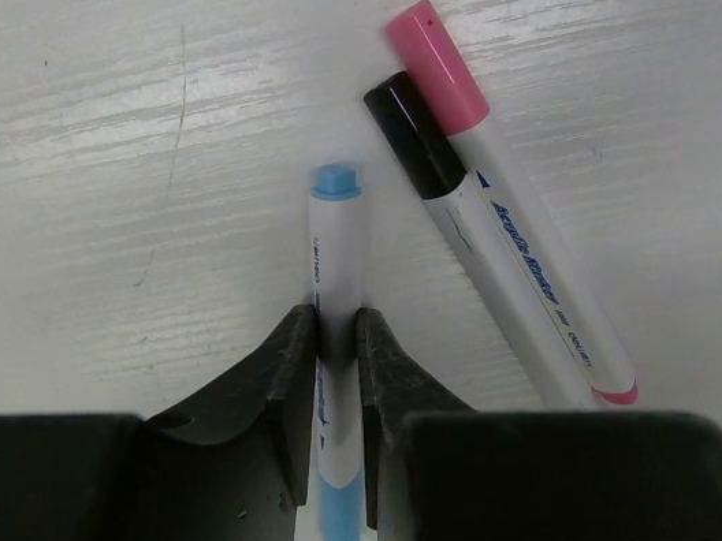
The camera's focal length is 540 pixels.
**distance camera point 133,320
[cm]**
14.9

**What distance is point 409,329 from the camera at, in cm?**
15.1

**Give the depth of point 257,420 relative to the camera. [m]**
0.074

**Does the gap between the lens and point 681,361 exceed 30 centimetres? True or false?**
false

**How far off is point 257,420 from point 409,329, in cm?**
8.2

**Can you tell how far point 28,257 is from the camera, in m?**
0.143

